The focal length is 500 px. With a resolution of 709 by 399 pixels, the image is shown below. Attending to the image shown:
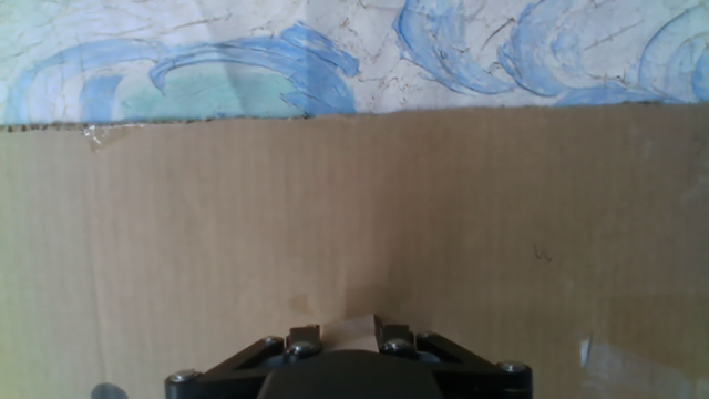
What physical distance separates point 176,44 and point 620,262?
27.1 cm

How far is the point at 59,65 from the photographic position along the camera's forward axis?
269 mm

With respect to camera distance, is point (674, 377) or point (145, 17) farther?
point (674, 377)

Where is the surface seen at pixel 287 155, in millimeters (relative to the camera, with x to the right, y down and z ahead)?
(-38, -21, 272)

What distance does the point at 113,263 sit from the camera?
0.912 ft

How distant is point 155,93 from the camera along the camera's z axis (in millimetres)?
270

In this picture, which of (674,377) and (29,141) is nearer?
(29,141)

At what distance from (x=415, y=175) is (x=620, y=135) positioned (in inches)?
4.45

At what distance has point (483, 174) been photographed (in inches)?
10.78

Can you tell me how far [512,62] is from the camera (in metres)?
0.27

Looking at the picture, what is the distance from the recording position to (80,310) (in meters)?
0.28

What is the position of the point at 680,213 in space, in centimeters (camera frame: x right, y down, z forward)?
(17.9, 1.0, 27.9)

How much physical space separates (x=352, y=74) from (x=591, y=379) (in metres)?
0.22

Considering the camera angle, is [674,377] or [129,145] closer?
[129,145]

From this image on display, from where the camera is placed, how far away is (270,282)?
28.0 centimetres

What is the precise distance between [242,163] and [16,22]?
140 millimetres

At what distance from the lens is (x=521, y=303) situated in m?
0.28

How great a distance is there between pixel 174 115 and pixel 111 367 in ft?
0.48

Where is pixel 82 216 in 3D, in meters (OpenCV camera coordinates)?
(-0.150, 0.012, 0.275)

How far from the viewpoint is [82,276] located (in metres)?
0.28

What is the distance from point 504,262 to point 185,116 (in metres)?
0.19
